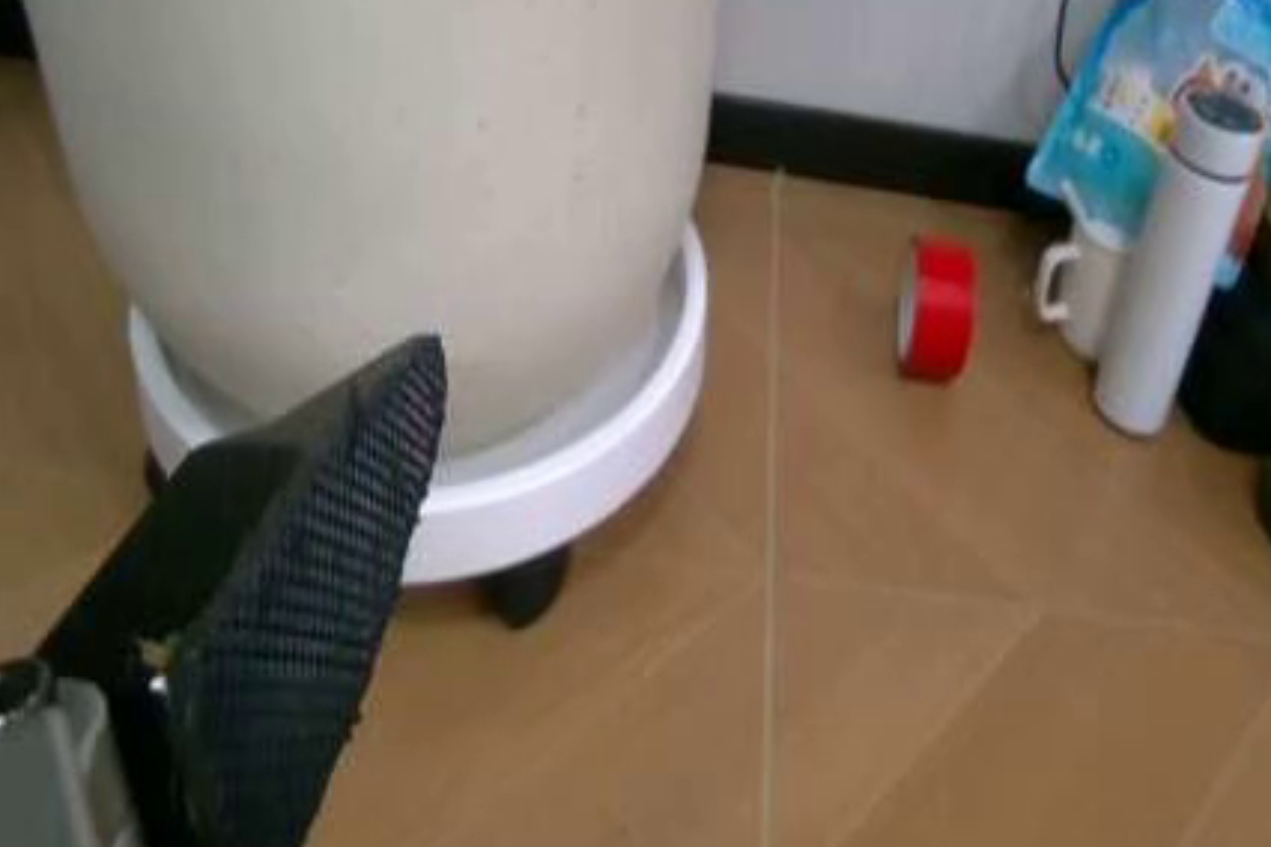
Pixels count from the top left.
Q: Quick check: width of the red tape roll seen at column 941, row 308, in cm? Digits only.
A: 6.2
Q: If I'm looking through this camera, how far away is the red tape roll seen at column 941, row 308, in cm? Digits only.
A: 81.8
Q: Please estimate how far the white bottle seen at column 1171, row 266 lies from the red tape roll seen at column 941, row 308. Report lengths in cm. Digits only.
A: 18.6
